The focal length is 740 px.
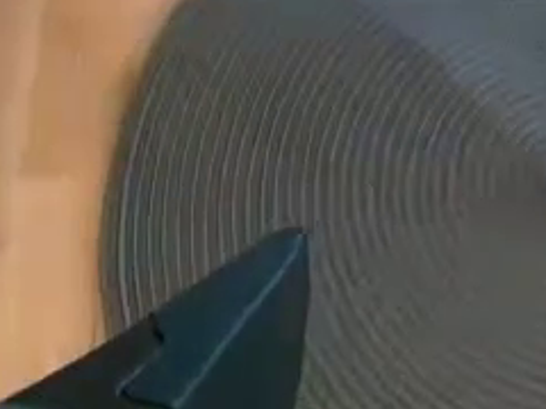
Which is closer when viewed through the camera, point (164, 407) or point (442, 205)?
point (164, 407)

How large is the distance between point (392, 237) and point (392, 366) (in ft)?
0.161

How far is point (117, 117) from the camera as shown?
319 mm

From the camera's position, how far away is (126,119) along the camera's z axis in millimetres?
317

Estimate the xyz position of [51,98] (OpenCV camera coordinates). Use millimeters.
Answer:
(-92, -45, 325)

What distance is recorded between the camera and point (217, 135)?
1.011 feet

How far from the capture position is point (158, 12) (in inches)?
13.57

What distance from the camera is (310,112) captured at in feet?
1.014

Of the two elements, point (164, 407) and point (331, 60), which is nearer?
point (164, 407)

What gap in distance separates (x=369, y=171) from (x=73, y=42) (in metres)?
0.146

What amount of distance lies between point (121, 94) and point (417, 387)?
17.2 cm

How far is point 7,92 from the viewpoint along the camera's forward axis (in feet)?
1.075

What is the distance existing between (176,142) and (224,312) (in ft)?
0.776

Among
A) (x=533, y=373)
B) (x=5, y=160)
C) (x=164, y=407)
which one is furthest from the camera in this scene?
(x=5, y=160)

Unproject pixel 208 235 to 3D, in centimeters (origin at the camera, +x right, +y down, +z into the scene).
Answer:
(-2.4, 1.1, 29.2)

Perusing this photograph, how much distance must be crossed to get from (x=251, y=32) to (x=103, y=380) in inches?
10.91

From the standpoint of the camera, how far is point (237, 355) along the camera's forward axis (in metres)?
0.072

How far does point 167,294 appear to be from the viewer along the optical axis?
28.4 cm

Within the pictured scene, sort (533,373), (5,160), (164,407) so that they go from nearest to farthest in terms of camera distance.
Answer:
1. (164,407)
2. (533,373)
3. (5,160)

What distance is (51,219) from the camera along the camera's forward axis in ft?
0.988

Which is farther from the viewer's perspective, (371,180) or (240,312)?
(371,180)

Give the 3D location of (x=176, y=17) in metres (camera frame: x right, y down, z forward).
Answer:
(-0.043, -0.086, 0.339)

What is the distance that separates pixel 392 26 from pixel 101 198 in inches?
5.67
